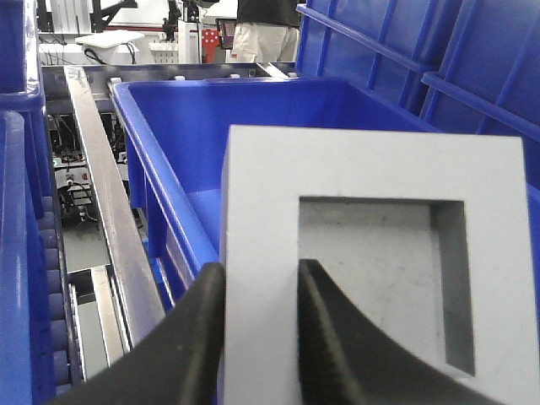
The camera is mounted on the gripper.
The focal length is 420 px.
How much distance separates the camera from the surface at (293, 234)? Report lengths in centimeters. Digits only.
11.4

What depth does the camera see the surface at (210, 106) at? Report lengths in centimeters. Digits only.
55.4

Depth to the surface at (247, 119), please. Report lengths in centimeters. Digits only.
59.3

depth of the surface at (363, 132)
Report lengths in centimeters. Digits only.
12.2

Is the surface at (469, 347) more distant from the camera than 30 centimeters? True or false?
false

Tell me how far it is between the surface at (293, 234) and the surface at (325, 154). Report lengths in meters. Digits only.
0.025

